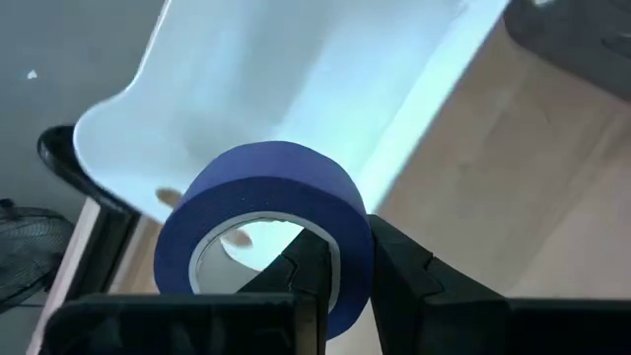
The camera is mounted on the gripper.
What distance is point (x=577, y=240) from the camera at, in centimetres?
Approximately 20.0 centimetres.
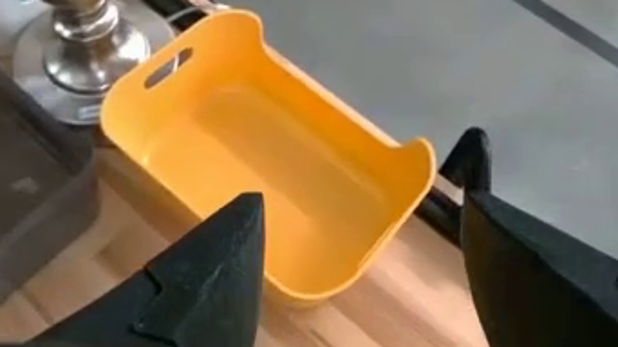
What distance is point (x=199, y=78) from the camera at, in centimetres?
Approximately 45.4 centimetres.
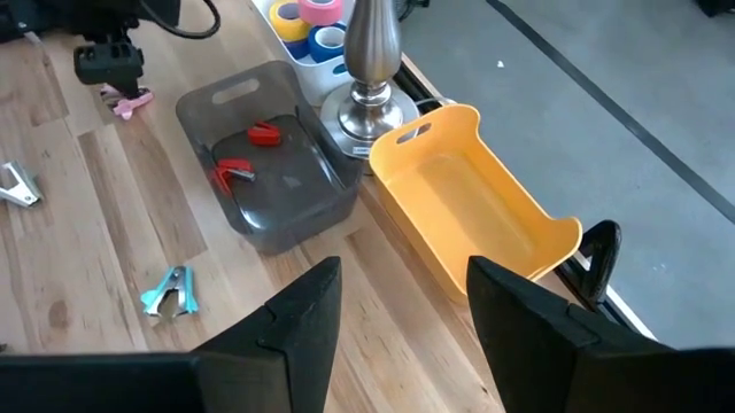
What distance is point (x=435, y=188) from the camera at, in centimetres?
Approximately 45.4 centimetres.
